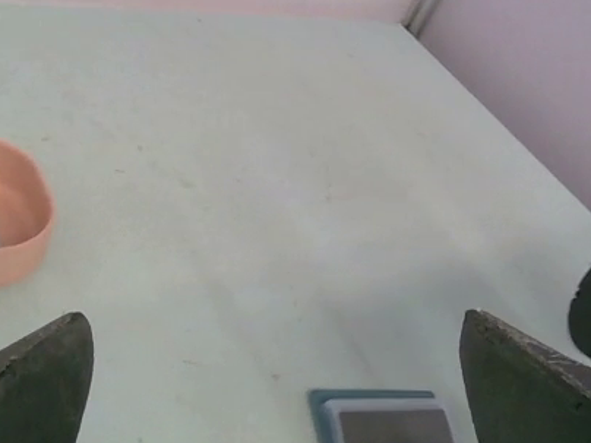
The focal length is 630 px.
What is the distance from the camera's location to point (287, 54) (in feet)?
2.433

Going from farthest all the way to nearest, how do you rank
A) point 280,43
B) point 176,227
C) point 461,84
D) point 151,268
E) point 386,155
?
point 461,84 > point 280,43 > point 386,155 > point 176,227 > point 151,268

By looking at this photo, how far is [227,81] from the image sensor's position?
0.653 meters

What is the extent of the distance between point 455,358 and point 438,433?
0.272ft

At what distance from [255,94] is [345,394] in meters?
0.345

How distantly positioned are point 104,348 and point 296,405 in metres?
0.130

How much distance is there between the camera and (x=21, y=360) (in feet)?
0.356

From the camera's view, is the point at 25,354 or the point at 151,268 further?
the point at 151,268

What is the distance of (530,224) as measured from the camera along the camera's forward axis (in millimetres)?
685

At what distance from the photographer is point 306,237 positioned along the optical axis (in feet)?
1.750

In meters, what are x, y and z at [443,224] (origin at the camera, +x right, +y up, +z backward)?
(0.146, -0.004, -0.623)

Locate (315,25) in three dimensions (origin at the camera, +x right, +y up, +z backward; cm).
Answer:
(2.5, 25.2, -82.2)

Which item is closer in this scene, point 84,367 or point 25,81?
point 84,367

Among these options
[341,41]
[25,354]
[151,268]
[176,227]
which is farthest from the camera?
[341,41]

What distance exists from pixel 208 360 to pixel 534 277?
36.2 cm

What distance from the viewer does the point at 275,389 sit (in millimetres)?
416

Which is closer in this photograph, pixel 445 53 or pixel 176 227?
pixel 176 227

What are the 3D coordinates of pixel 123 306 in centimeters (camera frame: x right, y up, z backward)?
(-11.5, -5.7, -41.6)

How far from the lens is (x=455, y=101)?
2.709 ft

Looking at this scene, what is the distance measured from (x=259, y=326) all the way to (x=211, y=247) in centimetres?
7.6

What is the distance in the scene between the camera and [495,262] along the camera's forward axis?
24.05 inches

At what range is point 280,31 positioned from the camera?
2.546ft

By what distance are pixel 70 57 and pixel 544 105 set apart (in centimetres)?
61.8
